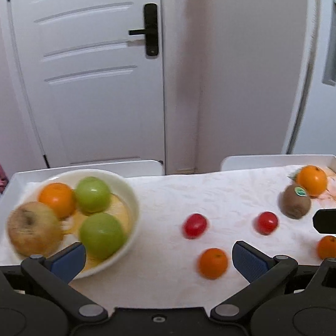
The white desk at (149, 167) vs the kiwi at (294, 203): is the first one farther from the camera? yes
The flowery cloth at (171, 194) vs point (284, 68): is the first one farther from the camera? no
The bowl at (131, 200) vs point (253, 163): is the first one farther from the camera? no
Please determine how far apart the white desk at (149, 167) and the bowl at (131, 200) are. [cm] around 7.9 centimeters
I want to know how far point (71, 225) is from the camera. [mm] around 307 millimeters
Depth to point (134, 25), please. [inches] around 37.7 inches
